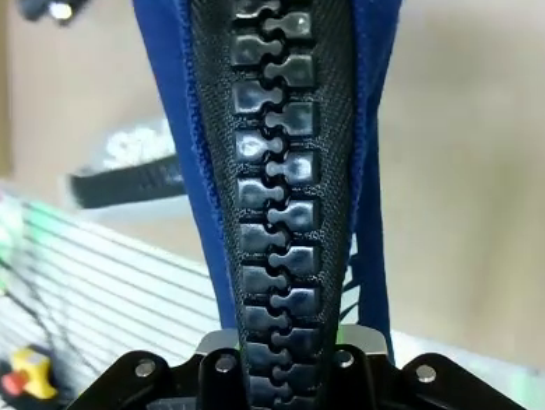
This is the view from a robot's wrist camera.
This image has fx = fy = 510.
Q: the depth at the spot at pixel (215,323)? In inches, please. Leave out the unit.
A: 26.2
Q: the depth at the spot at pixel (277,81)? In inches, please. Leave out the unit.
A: 3.0
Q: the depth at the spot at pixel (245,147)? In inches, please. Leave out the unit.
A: 3.1
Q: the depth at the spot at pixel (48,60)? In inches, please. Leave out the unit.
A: 18.5
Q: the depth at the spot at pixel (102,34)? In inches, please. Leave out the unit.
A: 17.1
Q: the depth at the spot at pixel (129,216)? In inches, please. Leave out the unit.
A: 14.9
